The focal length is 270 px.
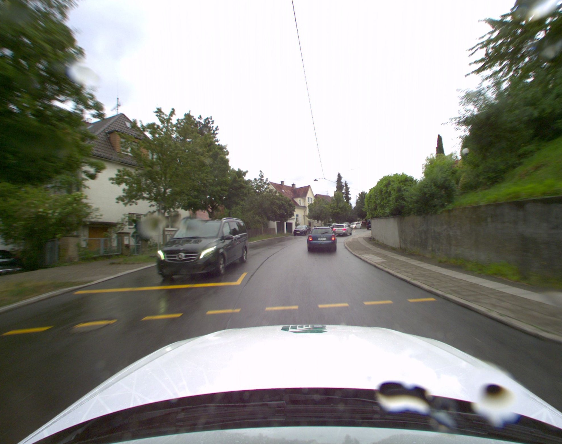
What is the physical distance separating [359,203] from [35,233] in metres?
58.9

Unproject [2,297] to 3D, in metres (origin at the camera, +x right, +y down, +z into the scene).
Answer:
(-6.14, 1.65, 6.57)

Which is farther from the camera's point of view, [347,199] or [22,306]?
[347,199]

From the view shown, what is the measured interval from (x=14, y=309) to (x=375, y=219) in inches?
767

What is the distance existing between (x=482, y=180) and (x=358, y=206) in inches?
2204

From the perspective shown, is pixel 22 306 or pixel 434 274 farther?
pixel 434 274

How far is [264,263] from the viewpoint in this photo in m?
11.1

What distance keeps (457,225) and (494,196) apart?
170cm

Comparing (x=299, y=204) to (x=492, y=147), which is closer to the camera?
(x=492, y=147)

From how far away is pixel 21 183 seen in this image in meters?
8.77

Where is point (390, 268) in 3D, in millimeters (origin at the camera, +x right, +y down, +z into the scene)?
(3514, 1478, 8531)

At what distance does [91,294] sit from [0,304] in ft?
5.12

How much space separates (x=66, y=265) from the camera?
13.3 m

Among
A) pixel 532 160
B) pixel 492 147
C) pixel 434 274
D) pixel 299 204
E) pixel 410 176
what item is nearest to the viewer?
pixel 434 274

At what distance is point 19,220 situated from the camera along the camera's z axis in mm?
14574

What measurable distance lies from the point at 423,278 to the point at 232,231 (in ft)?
21.6

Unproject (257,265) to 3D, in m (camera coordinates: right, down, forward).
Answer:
(-0.85, 1.64, 10.47)

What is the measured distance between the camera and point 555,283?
17.6 feet

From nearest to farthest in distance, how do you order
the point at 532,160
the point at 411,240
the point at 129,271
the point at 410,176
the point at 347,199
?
the point at 532,160 < the point at 129,271 < the point at 411,240 < the point at 410,176 < the point at 347,199

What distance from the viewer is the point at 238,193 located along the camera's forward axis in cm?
2126

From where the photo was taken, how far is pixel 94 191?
66.2 ft

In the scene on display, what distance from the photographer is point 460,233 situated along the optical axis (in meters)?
8.50

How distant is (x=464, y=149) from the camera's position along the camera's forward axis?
11.5 metres
